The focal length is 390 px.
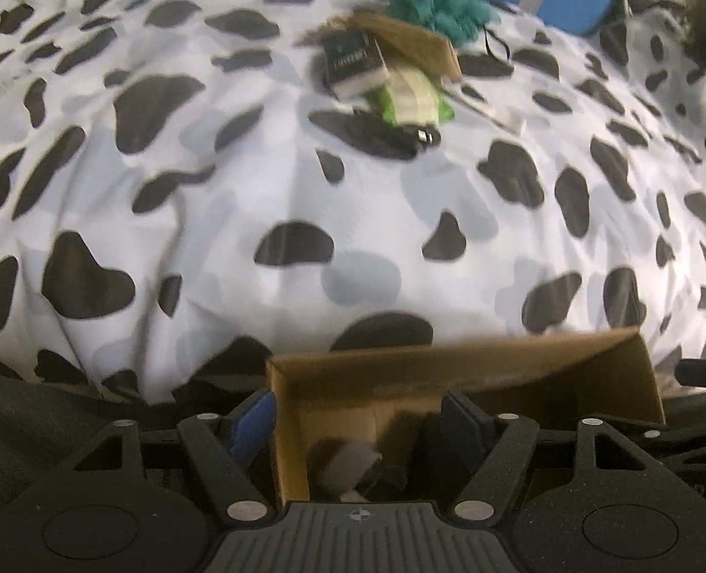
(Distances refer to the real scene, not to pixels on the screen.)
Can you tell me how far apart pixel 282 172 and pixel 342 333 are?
11.1 centimetres

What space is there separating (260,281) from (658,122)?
62.9cm

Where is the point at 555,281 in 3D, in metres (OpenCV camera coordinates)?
(0.157, -0.006, 0.270)

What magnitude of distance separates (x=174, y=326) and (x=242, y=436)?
13.9 cm

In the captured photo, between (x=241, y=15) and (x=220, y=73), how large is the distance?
0.397 feet

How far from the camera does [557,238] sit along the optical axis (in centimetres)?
27.4

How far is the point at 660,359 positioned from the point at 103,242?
1.747 ft

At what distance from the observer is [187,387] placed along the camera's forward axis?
9.33 inches

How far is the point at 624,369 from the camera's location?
232mm

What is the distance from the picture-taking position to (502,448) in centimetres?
7.9

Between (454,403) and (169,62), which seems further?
(169,62)

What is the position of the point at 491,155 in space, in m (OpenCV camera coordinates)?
(0.115, -0.111, 0.293)

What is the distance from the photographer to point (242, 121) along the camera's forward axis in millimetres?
260

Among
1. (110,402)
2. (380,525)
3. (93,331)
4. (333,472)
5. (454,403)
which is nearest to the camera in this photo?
(380,525)

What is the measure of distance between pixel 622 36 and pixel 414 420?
74.5cm

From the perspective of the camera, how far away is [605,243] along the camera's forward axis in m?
0.284

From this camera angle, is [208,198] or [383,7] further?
[383,7]

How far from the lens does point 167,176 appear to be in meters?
0.226

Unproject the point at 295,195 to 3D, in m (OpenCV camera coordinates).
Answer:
(-0.036, -0.058, 0.238)

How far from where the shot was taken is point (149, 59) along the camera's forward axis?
293 mm

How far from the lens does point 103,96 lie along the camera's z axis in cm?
26.0

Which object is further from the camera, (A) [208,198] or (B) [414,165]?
(B) [414,165]

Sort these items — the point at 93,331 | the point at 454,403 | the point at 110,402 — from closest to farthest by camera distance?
the point at 454,403, the point at 93,331, the point at 110,402
